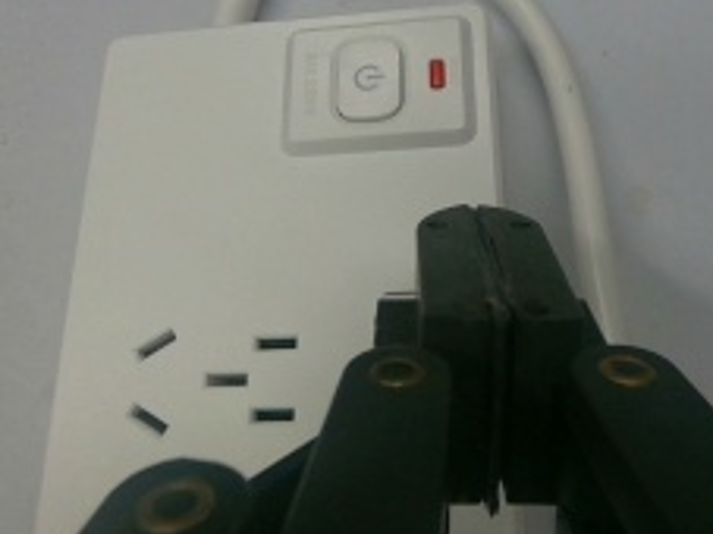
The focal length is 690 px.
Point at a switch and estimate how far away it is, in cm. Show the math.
Pixel: (365, 58)
Edge pixels: (337, 80), (400, 80)
Apparent size = 400 − 337 = 63 px
Physical size ≈ 1.3 cm
Distance = focal length × physical size ÷ apparent size = 690 × 1.3 ÷ 63 = 14.2 cm
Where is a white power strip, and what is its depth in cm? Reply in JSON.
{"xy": [296, 133], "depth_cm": 13.6}
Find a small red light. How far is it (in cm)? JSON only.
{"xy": [435, 64], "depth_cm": 13.6}
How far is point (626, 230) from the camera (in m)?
0.148
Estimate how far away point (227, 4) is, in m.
0.169
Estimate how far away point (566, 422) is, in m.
0.072
